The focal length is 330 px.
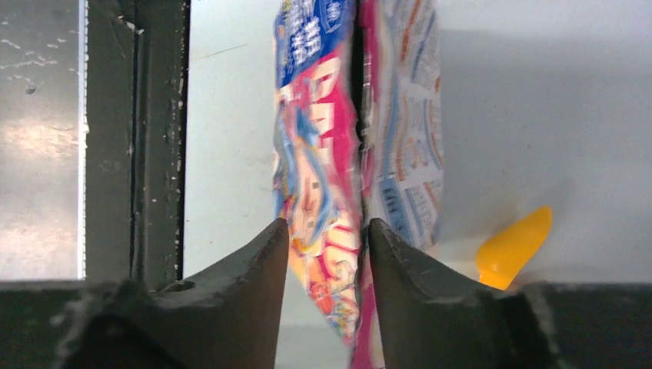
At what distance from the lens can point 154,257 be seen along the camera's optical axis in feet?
1.416

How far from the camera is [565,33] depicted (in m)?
0.435

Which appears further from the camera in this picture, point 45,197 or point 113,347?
point 45,197

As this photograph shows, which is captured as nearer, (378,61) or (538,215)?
(378,61)

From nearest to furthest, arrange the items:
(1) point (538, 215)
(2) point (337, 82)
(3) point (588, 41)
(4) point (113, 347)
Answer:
1. (4) point (113, 347)
2. (2) point (337, 82)
3. (1) point (538, 215)
4. (3) point (588, 41)

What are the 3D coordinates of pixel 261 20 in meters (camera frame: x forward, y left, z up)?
(0.420, 0.086, 0.210)

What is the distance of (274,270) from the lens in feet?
0.346

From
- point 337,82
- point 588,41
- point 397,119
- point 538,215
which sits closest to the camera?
point 337,82

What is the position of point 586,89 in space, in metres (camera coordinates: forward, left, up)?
(0.441, -0.347, 0.129)

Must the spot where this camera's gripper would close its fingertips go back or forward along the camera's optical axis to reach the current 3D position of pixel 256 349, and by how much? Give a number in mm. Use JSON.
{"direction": "back", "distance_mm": 69}

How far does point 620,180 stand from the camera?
1.482 ft

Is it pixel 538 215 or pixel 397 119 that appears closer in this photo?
pixel 397 119

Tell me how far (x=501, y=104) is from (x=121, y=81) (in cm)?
49.3

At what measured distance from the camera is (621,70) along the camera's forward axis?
17.39 inches

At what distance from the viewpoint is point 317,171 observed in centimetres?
20.1

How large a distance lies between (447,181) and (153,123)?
0.391m

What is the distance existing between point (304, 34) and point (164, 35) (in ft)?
0.987

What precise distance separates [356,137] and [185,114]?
337 mm

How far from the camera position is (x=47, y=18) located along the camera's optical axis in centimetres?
40.6

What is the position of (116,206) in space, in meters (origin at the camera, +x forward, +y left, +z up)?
(0.424, 0.274, -0.028)

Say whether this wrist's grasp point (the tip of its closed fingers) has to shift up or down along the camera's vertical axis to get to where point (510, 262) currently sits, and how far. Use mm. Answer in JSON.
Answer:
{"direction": "down", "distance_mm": 76}

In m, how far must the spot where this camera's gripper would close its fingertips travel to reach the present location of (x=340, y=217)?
0.029

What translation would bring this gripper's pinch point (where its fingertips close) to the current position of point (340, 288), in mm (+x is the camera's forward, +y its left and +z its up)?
(39, -7, -41)

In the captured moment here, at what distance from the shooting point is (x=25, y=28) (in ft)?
1.333

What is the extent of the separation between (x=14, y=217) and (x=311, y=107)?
0.465 metres

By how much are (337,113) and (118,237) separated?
0.396 metres

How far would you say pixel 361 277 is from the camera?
17.4 centimetres
